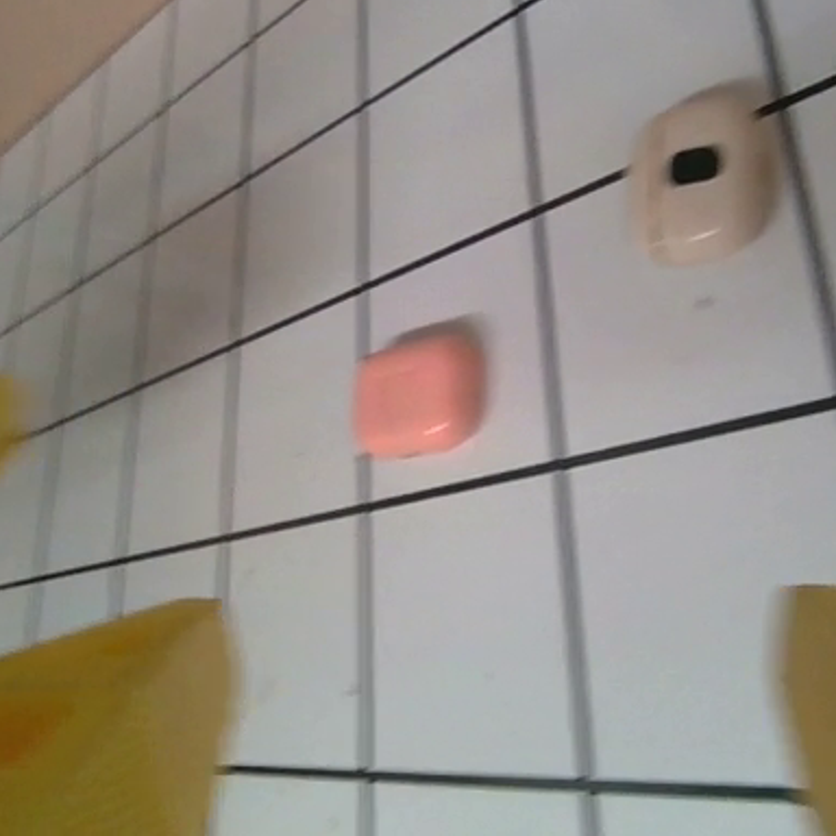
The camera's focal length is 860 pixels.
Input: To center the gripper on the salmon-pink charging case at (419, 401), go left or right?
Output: left
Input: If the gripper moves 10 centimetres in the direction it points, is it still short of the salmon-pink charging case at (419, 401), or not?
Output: yes
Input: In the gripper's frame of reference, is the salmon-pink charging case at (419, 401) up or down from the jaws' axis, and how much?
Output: down by 9.9 centimetres
